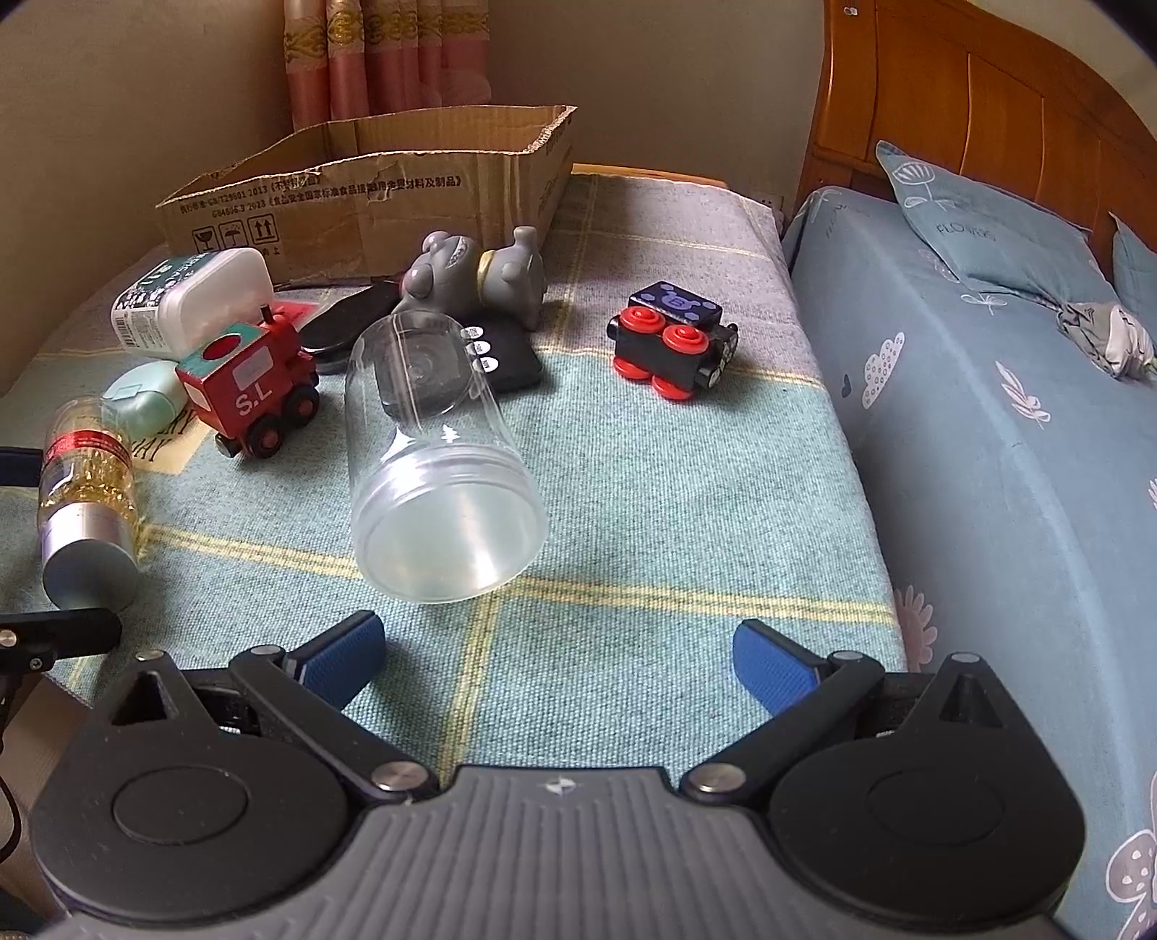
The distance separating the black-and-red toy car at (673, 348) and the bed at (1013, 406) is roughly 51 cm.
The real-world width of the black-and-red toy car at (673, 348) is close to 5 cm.
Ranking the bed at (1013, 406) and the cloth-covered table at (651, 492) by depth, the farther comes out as the bed.
